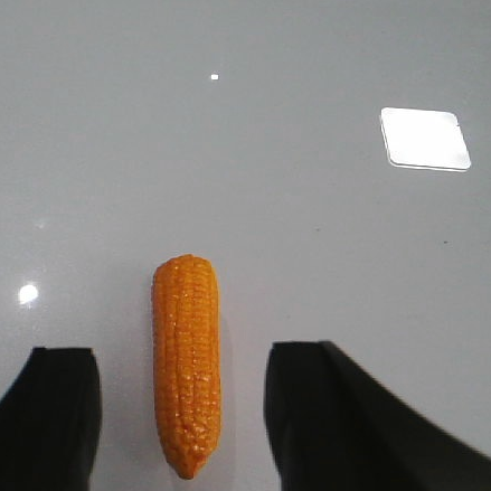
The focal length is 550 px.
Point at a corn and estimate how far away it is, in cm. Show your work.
Pixel: (183, 294)
Edges: (184, 255), (189, 478)
Size in the image = sqrt((189 - 184)**2 + (478 - 255)**2) = 223 px
Real size ~ 13.5 cm
Distance from the camera = focal length * real size / size in the image = 550 * 13.5 / 223 = 33.3 cm
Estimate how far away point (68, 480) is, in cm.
8.0
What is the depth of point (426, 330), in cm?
38.5
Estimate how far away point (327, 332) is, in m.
0.38
